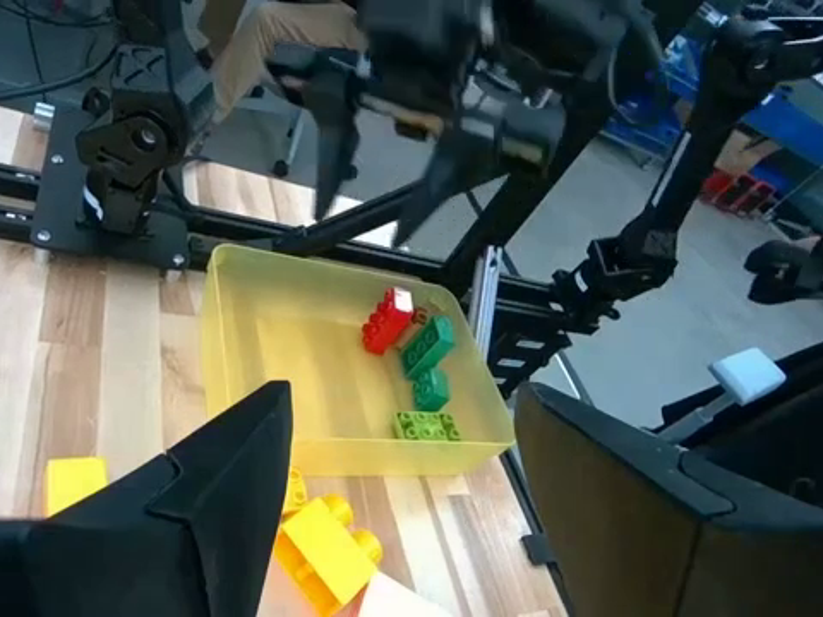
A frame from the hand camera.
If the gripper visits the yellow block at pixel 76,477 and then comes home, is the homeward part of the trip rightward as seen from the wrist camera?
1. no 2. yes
2
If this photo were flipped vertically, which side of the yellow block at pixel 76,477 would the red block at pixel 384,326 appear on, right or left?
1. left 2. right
2
